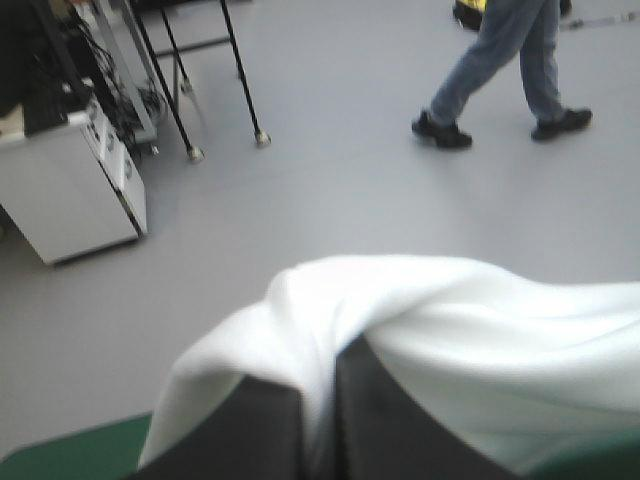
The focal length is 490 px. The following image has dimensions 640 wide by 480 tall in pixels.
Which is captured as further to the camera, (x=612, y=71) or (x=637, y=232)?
(x=612, y=71)

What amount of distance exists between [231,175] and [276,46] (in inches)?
58.48

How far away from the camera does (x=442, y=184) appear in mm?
2018

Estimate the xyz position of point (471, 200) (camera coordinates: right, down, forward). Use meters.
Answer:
(0.600, -0.057, 1.919)

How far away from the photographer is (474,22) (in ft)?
10.14

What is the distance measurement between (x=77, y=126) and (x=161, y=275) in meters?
0.59

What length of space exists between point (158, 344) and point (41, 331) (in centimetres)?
44.8

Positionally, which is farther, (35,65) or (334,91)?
(334,91)

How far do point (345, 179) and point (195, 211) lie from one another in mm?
656

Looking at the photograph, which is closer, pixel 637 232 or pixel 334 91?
pixel 637 232

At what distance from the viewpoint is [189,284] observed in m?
1.78

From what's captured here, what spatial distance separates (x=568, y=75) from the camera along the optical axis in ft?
8.40

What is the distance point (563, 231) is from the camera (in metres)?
1.73

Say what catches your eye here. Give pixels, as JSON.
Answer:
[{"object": "T-shirt", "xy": [450, 320]}]

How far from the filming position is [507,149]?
214.4 centimetres

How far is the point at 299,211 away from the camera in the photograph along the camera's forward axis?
201.4 cm

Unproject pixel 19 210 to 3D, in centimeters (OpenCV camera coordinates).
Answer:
(-103.8, -1.6, 174.7)

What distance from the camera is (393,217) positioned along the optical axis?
75.04 inches
